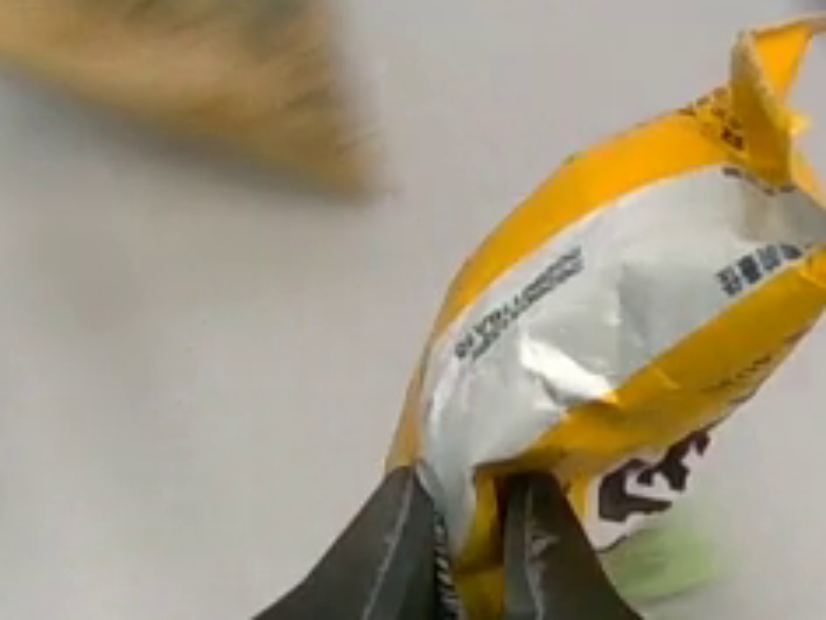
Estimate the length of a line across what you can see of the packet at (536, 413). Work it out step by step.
Real size ≈ 3.1 cm
Edges: (429, 347), (673, 499)
Size in the image = sqrt((673 - 429)^2 + (499 - 347)^2) = 287 px
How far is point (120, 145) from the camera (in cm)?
65.6
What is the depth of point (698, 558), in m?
0.579
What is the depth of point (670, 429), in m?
0.134
